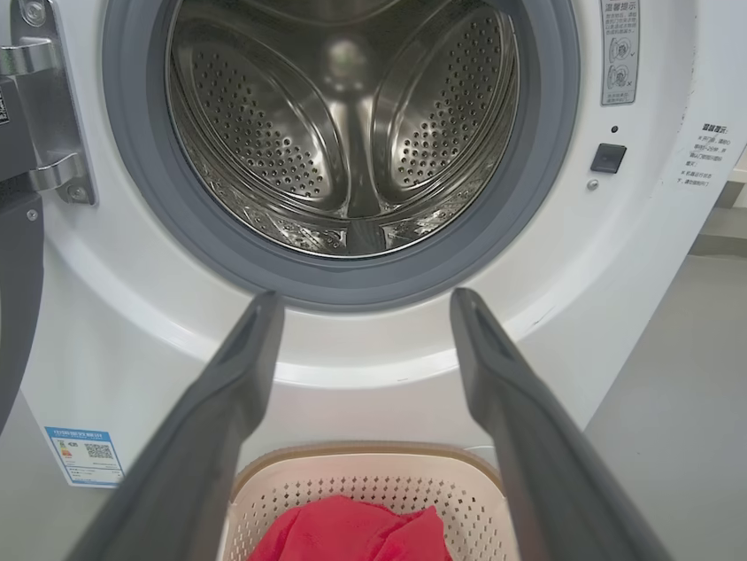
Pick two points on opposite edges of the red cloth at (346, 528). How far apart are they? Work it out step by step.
Actual span ≈ 17.4 cm
Endpoints: (269, 528), (443, 528)
Apparent span = 443 − 269 = 174 px
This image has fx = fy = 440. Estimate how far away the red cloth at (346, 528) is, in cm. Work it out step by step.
Depth = focal length × actual span / apparent span = 440 × 17.4 / 174 = 44.0 cm
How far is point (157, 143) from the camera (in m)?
0.339
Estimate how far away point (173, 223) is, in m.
0.361
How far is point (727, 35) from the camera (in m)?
0.282
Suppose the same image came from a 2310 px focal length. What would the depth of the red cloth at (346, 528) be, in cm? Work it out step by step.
Depth = focal length × actual span / apparent span = 2310 × 17.4 / 174 = 231.0 cm
